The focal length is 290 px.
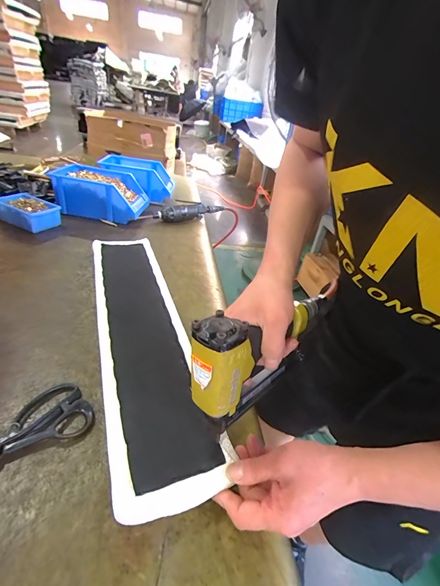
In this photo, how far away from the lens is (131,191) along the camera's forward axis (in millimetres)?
901

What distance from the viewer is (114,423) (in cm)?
33.4

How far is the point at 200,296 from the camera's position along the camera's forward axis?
60.7cm

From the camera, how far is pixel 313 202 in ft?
1.264

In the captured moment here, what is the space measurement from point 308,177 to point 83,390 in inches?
16.43

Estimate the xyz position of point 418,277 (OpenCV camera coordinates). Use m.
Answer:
(0.163, -0.013, 0.239)

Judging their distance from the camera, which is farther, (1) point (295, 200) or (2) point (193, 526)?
(1) point (295, 200)

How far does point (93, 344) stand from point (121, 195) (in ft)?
1.754

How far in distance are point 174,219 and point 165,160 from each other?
164.4 centimetres

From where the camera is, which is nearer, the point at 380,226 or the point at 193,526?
the point at 380,226

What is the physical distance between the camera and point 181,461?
1.008 feet

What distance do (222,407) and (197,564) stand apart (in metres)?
0.145

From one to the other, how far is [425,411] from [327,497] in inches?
9.21

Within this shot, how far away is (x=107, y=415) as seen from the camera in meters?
0.345

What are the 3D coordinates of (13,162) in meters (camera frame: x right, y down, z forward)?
(-0.725, -0.459, 1.022)

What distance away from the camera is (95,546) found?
26.7 centimetres

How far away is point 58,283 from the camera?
1.882ft

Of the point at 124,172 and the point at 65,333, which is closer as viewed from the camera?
the point at 65,333

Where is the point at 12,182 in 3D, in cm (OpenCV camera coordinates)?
(-61.7, -32.8, 86.4)

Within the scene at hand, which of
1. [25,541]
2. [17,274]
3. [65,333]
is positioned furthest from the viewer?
[17,274]

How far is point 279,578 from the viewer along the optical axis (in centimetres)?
27.2

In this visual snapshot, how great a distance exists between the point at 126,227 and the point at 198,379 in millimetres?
660

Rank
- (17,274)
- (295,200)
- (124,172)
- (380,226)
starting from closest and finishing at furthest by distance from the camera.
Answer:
(380,226)
(295,200)
(17,274)
(124,172)
